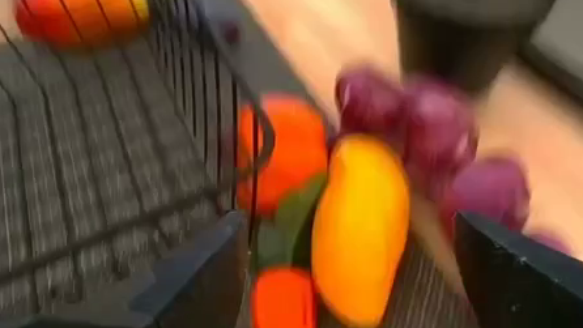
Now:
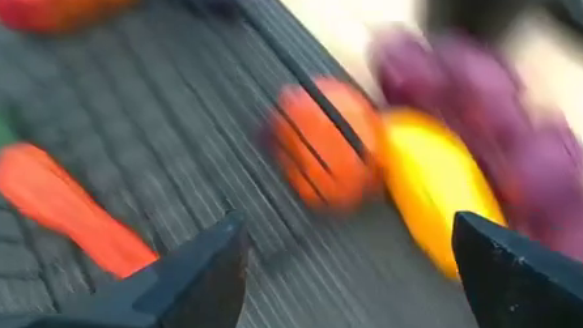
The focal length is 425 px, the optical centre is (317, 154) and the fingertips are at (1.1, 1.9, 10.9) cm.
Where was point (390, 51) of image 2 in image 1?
[349, 78]
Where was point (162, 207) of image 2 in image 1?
[119, 205]
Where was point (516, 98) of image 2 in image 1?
[469, 136]
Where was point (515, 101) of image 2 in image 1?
[467, 138]
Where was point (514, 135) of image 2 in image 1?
[456, 165]
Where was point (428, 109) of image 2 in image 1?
[380, 137]
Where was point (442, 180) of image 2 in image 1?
[378, 201]
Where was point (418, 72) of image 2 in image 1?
[374, 101]
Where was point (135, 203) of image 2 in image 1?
[96, 200]
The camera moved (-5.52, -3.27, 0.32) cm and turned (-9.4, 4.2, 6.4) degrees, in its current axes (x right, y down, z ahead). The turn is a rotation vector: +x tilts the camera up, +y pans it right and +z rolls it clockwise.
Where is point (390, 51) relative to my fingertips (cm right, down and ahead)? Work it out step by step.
Match in image 1: (349, 78)
Lens distortion: small
Without the rotation = (349, 78) rotated by (9.4, -4.2, -6.4) degrees = (305, 2)
Disparity in x = 305 - 390 = -85 px
Pixels from centre = 305 - 317 = -12 px
Depth = (focal length * move right - pixels from centre * move ahead) / disparity = (425 * (-5.52) - (-12) * 0.32) / (-85) = (-2346 - (-3.84)) / (-85) = -2342.16 / (-85) = 27.6 cm
Right of the camera = (x - centre x) * depth / focal length = (390 - 317) * 27.6 / 425 = 4.7 cm
Down from the camera = (y - centre y) * depth / focal length = (51 - 154) * 27.6 / 425 = -6.7 cm
Offset = (right, down, depth) - fingertips = (4.7, -6.7, 27.6) - (1.1, 1.9, 10.9) = (3.6, -8.6, 16.7) cm
Between the fingers? no
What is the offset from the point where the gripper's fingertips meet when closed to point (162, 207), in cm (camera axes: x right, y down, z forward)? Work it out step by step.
Match in image 1: (119, 205)
Lens distortion: small
Without the rotation = (119, 205) rotated by (9.4, -4.2, -6.4) degrees = (85, 160)
Disparity in x = 85 - 162 = -77 px
Pixels from centre = 85 - 317 = -232 px
Depth = (focal length * move right - pixels from centre * move ahead) / disparity = (425 * (-5.52) - (-232) * 0.32) / (-77) = (-2346 - (-74.24)) / (-77) = -2271.76 / (-77) = 29.5 cm
Right of the camera = (x - centre x) * depth / focal length = (162 - 317) * 29.5 / 425 = -10.8 cm
Down from the camera = (y - centre y) * depth / focal length = (207 - 154) * 29.5 / 425 = 3.7 cm
Offset = (right, down, depth) - fingertips = (-10.8, 3.7, 29.5) - (1.1, 1.9, 10.9) = (-11.9, 1.8, 18.6) cm
Between the fingers? no
